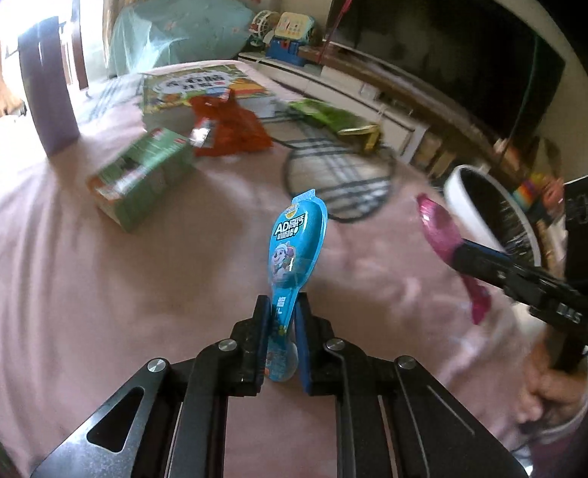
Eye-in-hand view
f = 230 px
distance from camera to the pink bedspread at (82, 296) ... 103 mm
nearer of the green box at (143, 178) and the red wrapper at (230, 132) ... the green box
the bin at (469, 208) depth from viewpoint ... 215 mm
the spot at (155, 191) farther than the spot at (119, 381) by ... 68 mm
depth at the picture book at (199, 83) ... 247 mm
